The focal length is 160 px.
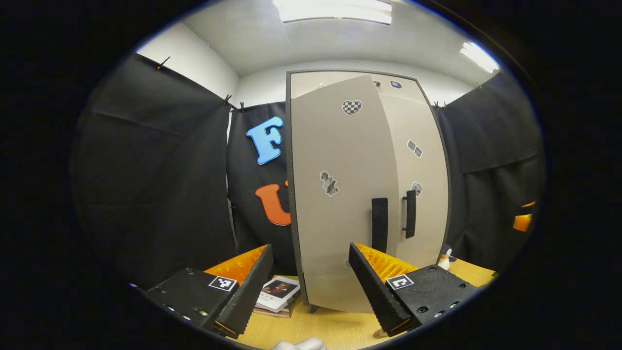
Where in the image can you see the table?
(335, 325)

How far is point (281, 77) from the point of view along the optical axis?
4.417 ft

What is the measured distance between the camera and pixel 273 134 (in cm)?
98.1

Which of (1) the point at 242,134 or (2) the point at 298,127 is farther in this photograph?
(1) the point at 242,134

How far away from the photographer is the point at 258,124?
987 mm

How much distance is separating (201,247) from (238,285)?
849mm

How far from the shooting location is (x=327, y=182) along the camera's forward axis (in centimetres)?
34.1

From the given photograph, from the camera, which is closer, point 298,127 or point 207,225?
point 298,127

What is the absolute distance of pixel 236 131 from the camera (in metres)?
0.979

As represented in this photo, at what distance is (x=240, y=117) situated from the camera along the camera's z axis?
99.4cm

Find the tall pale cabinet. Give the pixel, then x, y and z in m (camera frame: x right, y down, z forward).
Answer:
[311, 85], at (0.003, -0.338, 0.422)

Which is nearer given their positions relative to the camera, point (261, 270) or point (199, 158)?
point (261, 270)

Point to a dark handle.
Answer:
(379, 224)

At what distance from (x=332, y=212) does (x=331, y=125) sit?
22.4 cm

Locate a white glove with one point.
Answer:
(314, 345)

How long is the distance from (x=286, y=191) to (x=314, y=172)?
2.077ft

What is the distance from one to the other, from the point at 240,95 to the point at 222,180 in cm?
116.8

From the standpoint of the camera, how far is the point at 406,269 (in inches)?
3.00

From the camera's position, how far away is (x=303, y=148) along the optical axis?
0.377 metres

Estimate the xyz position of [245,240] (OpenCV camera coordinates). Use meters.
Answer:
(-0.449, 0.500, 0.923)

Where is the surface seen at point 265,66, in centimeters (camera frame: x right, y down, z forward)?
(-53.8, -150.8, 136.0)
